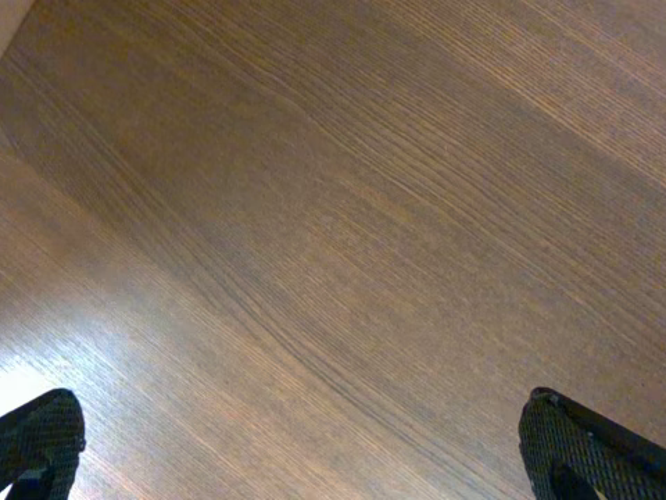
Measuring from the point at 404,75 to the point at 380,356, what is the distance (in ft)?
0.732

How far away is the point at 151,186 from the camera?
384 mm

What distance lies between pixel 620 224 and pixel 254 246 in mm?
280

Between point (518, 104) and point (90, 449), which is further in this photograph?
point (90, 449)

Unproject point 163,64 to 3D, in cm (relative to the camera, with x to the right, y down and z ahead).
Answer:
(-14.8, -16.1, 38.3)

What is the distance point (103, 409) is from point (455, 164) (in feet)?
1.212

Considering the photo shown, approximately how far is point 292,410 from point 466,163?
0.243 metres

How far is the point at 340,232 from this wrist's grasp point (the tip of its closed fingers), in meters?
0.275

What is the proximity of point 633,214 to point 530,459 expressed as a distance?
0.312 meters

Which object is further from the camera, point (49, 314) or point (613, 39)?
point (49, 314)

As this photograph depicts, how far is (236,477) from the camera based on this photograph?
377mm

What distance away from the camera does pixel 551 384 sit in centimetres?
34.8

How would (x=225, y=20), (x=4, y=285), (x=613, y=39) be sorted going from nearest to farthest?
(x=613, y=39)
(x=225, y=20)
(x=4, y=285)

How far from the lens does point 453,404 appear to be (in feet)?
1.168

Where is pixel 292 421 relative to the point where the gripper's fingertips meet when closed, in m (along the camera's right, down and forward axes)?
(-0.028, 0.108, 0.276)

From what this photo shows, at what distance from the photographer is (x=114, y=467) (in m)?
0.392

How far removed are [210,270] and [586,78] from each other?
0.328 meters

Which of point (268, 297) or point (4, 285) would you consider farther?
point (4, 285)

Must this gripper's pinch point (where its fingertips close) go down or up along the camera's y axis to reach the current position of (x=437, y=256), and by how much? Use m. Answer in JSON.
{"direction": "up", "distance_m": 0.029}

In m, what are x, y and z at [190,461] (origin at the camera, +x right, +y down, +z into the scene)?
(-0.124, 0.184, 0.382)

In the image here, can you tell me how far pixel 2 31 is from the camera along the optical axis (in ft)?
1.288

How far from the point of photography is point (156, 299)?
38.4 centimetres

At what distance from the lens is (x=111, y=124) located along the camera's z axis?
15.30 inches

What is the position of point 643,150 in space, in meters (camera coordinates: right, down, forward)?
(0.226, -0.073, 0.340)

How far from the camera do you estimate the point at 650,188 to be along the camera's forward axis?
1.116 ft

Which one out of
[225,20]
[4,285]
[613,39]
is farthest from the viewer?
[4,285]

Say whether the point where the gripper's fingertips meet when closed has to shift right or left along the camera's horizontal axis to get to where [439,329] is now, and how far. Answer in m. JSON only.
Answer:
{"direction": "right", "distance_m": 0.089}
